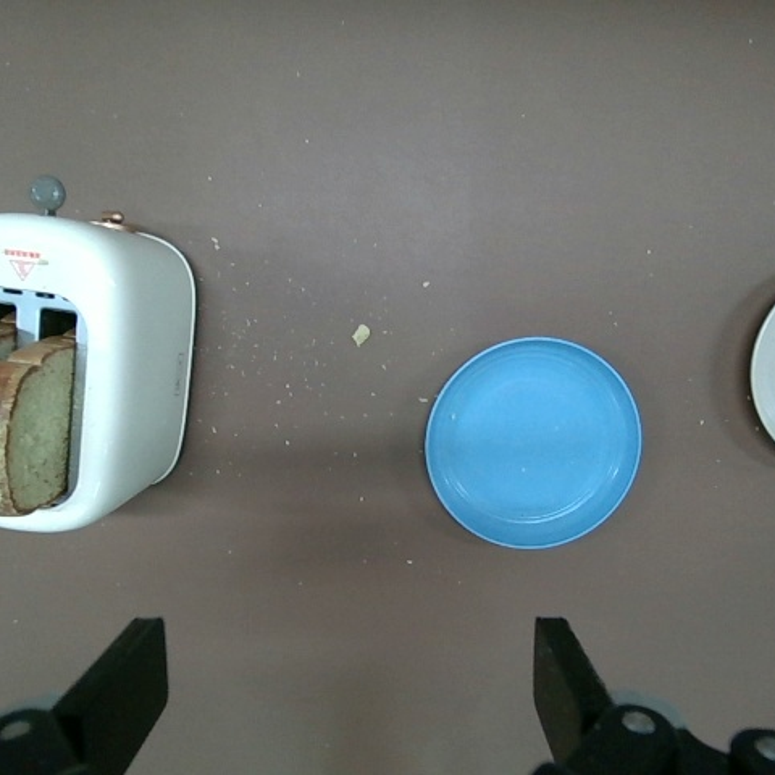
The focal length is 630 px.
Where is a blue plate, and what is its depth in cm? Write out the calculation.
Location: (535, 423)
Edge pixels: (456, 519), (609, 366)
Apparent size = √((609 - 456)² + (519 - 366)²) = 216 px
True size ≈ 19.9 cm
Depth = focal length × true size / apparent size = 630 × 19.9 / 216 = 58.0 cm
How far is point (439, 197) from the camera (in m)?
0.565
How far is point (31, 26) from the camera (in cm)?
54.3
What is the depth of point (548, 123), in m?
0.556
